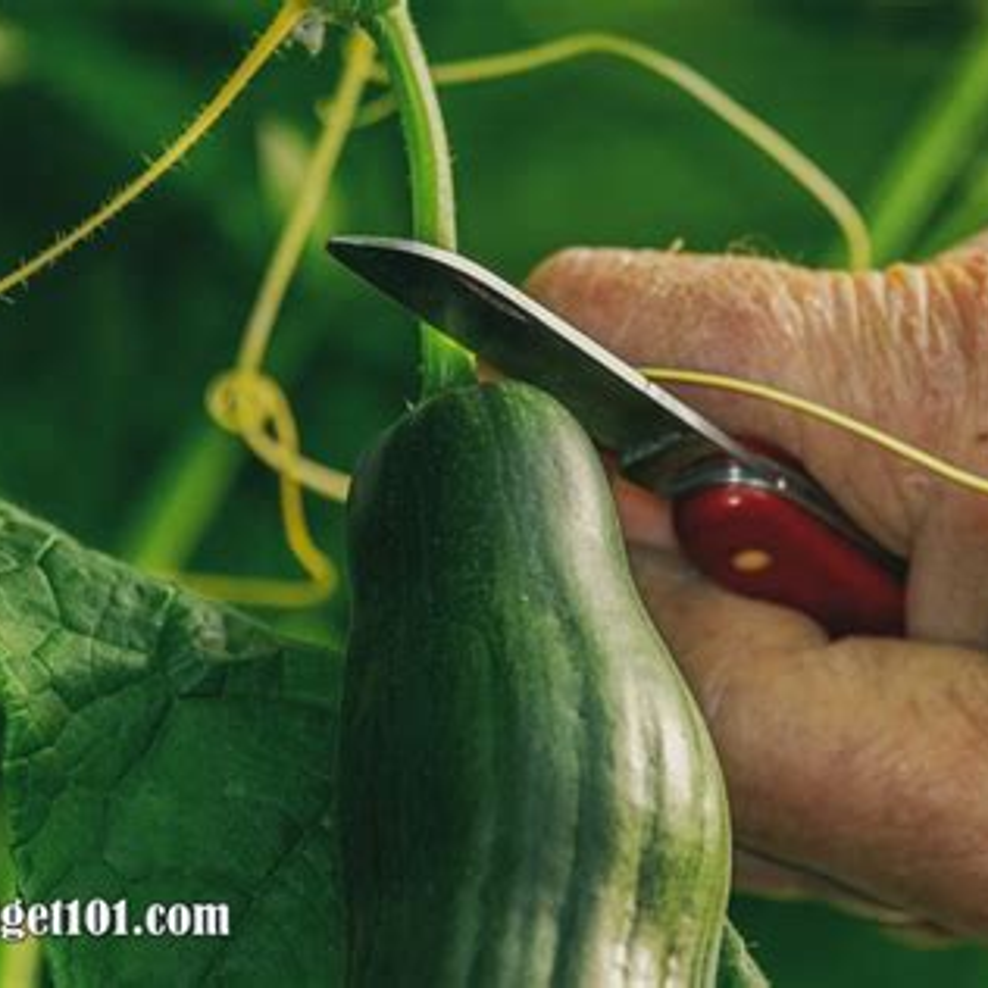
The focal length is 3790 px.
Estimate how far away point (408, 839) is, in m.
0.449
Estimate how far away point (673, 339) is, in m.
0.550
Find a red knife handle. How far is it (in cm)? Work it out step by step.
Location: (786, 558)
Opposite edges: (673, 501), (902, 617)
Apparent size = √((902 - 673)² + (617 - 501)²) = 257 px
Physical size ≈ 3.8 cm
Depth = focal length × physical size / apparent size = 3790 × 3.8 / 257 = 56.0 cm
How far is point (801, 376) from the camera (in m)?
0.548
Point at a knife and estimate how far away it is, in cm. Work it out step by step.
Location: (655, 445)
Opposite edges: (336, 239), (898, 620)
Apparent size = √((898 - 336)² + (620 - 239)²) = 679 px
Physical size ≈ 9.8 cm
Depth = focal length × physical size / apparent size = 3790 × 9.8 / 679 = 54.7 cm
